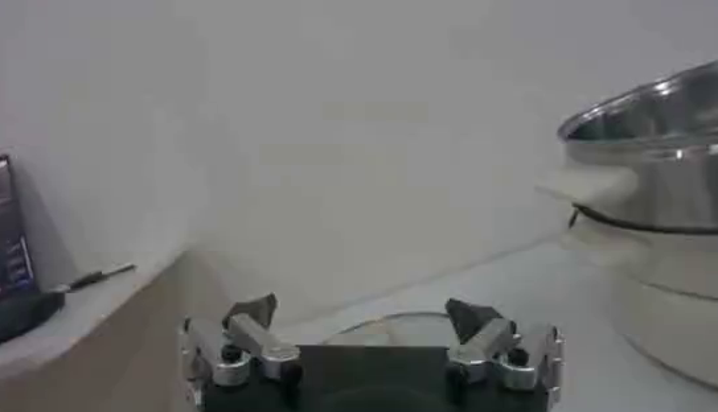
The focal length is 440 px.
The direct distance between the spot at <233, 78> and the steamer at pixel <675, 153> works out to 58.9 cm.
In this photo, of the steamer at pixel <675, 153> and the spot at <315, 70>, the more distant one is the spot at <315, 70>.
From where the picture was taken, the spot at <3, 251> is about 69.6 cm away.
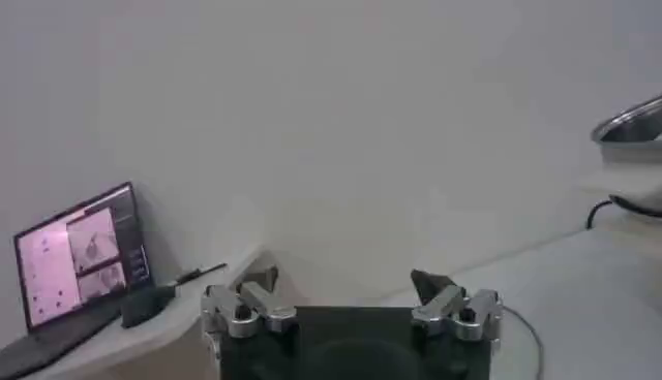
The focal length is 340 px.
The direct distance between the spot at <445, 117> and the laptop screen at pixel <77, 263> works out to 86.4 cm.
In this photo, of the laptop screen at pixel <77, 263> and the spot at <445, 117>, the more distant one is the laptop screen at pixel <77, 263>.
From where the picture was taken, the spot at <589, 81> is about 59.2 cm away.
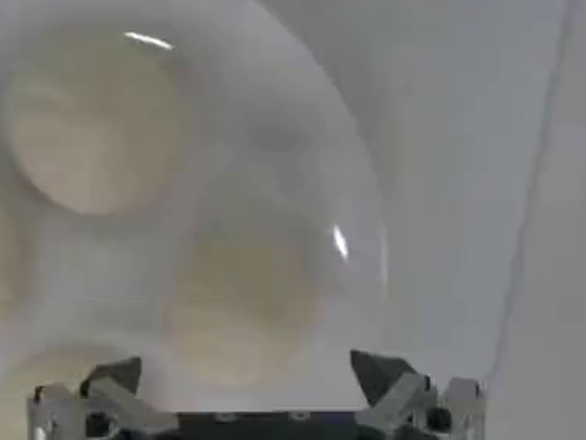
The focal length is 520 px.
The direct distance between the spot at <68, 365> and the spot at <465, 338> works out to 26.3 cm.
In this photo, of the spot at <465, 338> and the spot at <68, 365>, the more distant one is the spot at <465, 338>.
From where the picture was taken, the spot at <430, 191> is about 34.4 cm away.
